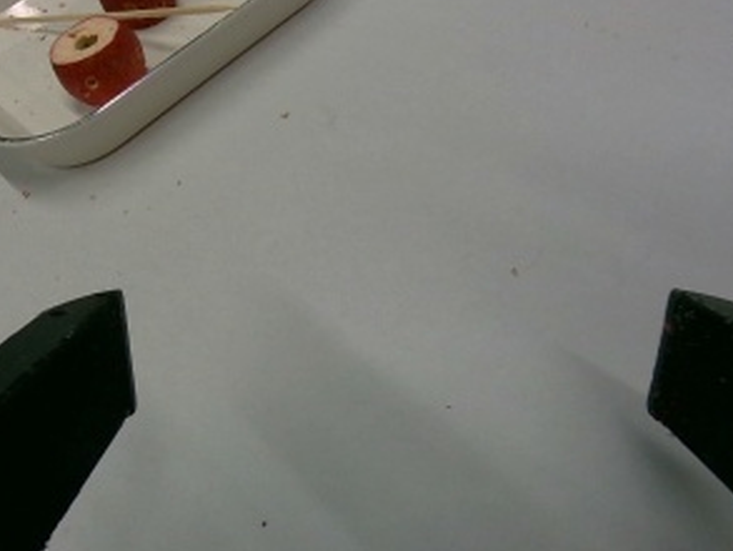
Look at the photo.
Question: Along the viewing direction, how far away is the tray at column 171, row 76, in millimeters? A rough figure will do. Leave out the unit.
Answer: 174

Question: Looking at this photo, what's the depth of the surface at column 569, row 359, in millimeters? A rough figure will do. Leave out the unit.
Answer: 116

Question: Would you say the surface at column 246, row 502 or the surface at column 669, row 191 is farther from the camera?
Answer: surface at column 669, row 191

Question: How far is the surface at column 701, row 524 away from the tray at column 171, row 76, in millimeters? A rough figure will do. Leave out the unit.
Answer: 180

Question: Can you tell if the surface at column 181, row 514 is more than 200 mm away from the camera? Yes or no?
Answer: no

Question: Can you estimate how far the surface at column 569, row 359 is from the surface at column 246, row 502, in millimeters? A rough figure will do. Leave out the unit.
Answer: 73

